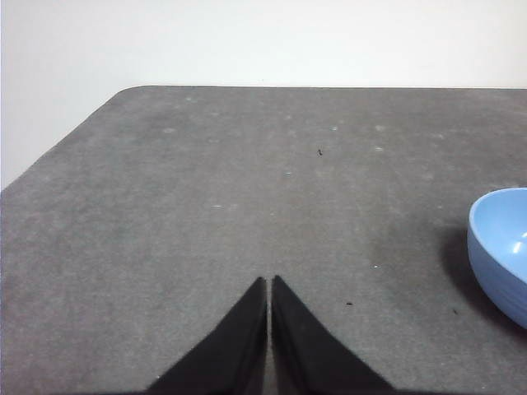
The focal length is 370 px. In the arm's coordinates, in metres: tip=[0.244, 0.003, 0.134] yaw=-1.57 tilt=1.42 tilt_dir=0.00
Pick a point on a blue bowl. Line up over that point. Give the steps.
Blue bowl: at (498, 214)
Going straight down, the gripper lands: below the picture
Offset right in the picture ~ 0.174 m
Offset up in the picture ~ 0.153 m
Picture right, in the arm's axes = (cos(yaw), sin(yaw)) = (cos(-1.57), sin(-1.57)) = (0.001, -1.000)
Picture up, in the arm's axes = (-sin(yaw), cos(yaw)) = (1.000, 0.001)
Move = offset right * picture right + offset up * picture up = 0.174 * (0.001, -1.000) + 0.153 * (1.000, 0.001) = (0.153, -0.174) m
Goal = tip + move = (0.244, 0.003) + (0.153, -0.174) = (0.397, -0.171) m
Length of the move = sqrt(0.153**2 + (-0.174)**2) = 0.232 m
Lined up before the move (within 0.02 m)? 0.232 >= 0.02, so no
